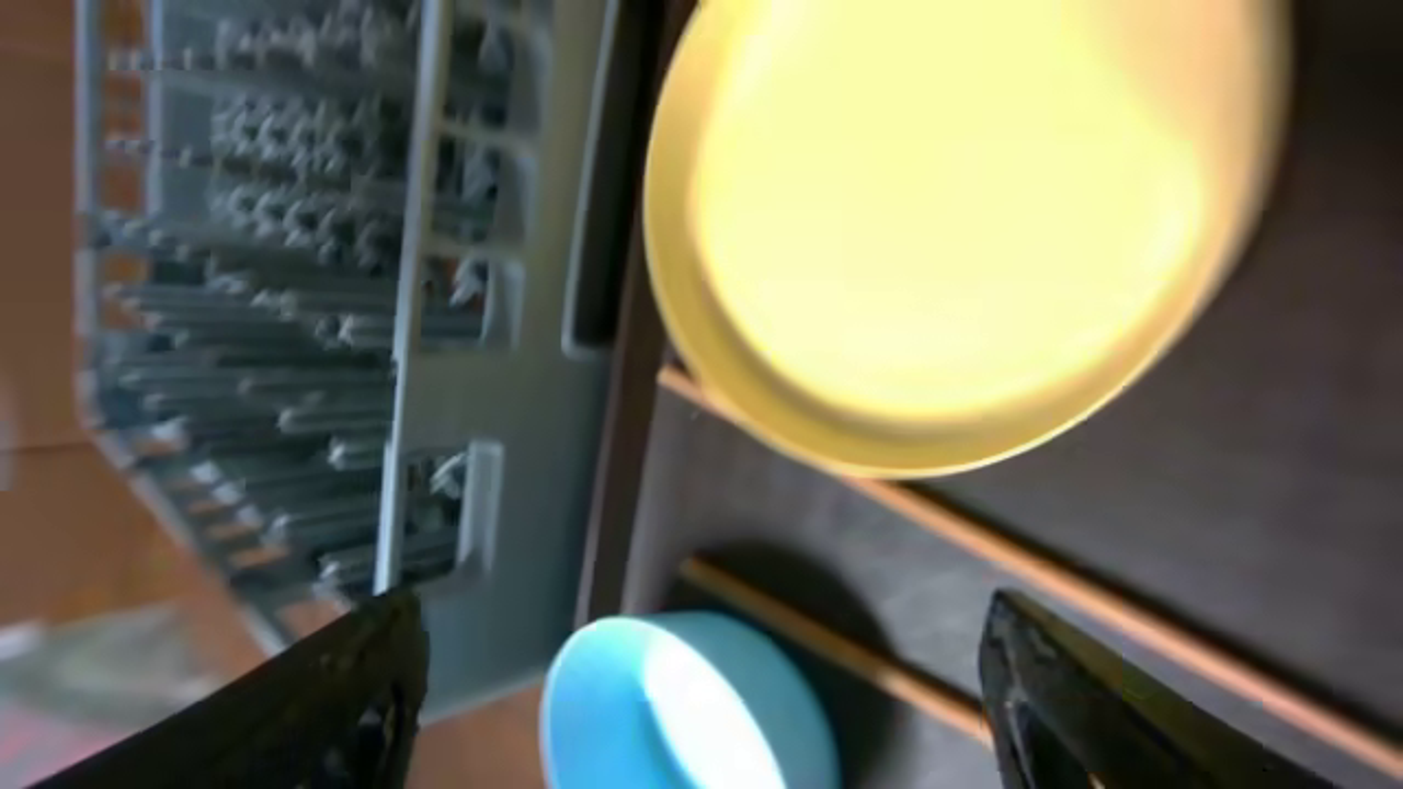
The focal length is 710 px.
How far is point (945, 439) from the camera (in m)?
0.216
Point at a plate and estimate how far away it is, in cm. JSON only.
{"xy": [965, 198], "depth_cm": 21.3}
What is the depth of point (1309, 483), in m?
0.167
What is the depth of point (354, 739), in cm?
7.6
